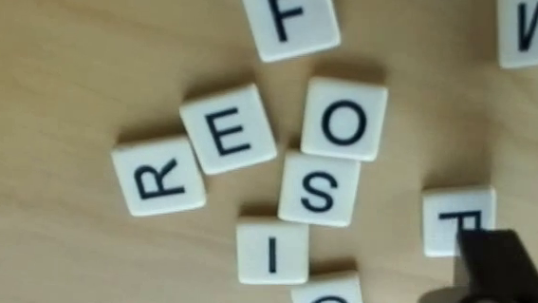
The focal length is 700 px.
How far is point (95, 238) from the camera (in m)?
0.180
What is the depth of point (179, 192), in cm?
17.3
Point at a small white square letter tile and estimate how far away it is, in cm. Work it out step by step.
Location: (224, 118)
Edges: (191, 141), (266, 120)
Span in pixels = √((266 - 191)² + (141 - 120)²) = 78 px
Real span ≈ 1.9 cm
Depth = focal length · real span / span in pixels = 700 · 1.9 / 78 = 17.1 cm
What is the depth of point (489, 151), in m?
0.179
